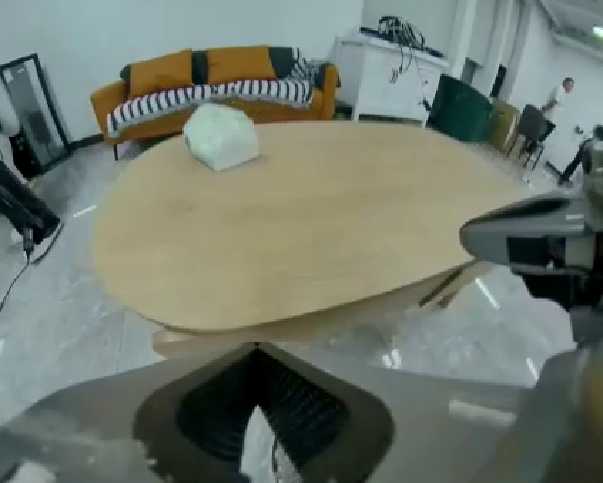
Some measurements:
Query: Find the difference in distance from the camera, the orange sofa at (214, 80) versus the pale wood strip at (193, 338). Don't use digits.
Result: forty-two inches
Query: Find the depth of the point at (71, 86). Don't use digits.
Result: thirty-five inches
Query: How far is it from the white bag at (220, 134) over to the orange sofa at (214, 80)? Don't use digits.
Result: fifty-seven inches
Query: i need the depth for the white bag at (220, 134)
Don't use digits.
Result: twelve inches
